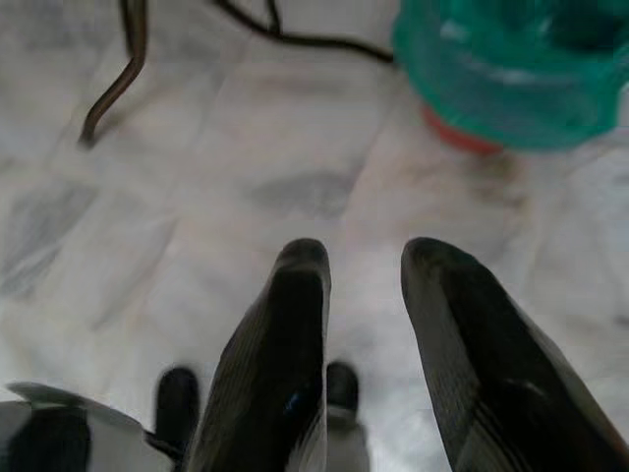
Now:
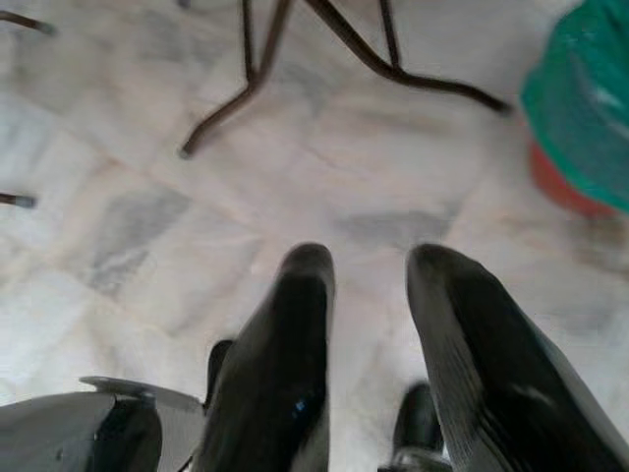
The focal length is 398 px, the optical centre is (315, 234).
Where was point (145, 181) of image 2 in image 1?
[48, 177]
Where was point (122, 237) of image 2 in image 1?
[30, 238]
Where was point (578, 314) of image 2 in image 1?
[479, 247]
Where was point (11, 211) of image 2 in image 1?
out of view
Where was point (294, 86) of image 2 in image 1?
[191, 61]
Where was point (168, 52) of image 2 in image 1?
[55, 40]
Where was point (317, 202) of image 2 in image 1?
[226, 175]
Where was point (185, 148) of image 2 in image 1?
[84, 137]
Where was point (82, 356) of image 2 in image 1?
[0, 365]
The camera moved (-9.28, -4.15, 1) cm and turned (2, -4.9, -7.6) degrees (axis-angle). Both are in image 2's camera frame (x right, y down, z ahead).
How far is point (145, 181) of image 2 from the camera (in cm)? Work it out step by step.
Same point in image 1: (48, 177)
Lens distortion: small
With the camera's turn undone = (48, 177) rotated by (-2, 4.9, 7.6) degrees = (104, 163)
Disparity in x = 104 - 145 = -41 px
Pixels from centre = 104 - 315 = -211 px
Depth = (focal length · move right - pixels from centre · move ahead) / disparity = (398 · (-9.28) - (-211) · 1) / (-41) = (-3693.44 - (-211)) / (-41) = -3482.44 / (-41) = 84.9 cm
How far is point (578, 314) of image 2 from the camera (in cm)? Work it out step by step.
Same point in image 1: (479, 247)
Lens distortion: small
With the camera's turn undone = (479, 247) rotated by (-2, 4.9, 7.6) degrees = (517, 287)
Disparity in x = 517 - 578 = -61 px
Pixels from centre = 517 - 315 = 202 px
Depth = (focal length · move right - pixels from centre · move ahead) / disparity = (398 · (-9.28) - 202 · 1) / (-61) = (-3693.44 - 202) / (-61) = -3895.44 / (-61) = 63.9 cm
